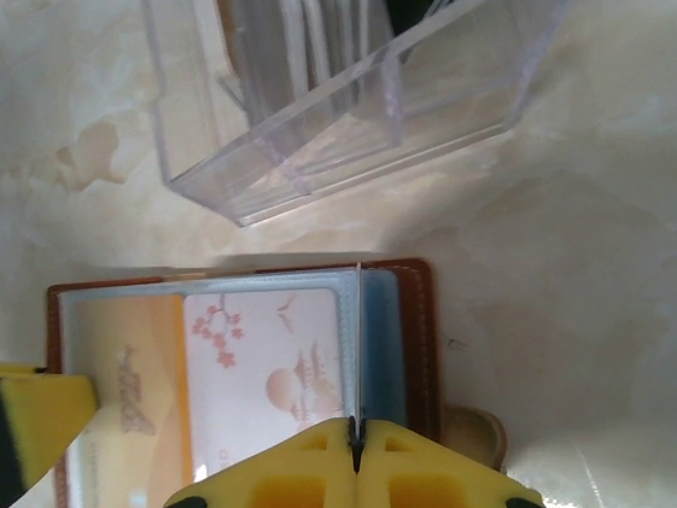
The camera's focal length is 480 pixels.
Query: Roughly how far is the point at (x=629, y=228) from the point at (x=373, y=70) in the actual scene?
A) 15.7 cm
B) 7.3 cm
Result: B
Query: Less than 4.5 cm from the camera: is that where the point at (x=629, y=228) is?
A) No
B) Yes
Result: A
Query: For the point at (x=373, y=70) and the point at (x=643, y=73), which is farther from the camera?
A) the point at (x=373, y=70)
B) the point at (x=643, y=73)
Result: B
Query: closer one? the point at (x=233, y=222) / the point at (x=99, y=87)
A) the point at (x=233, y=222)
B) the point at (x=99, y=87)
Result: A
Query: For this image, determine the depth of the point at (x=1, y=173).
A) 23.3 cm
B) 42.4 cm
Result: A
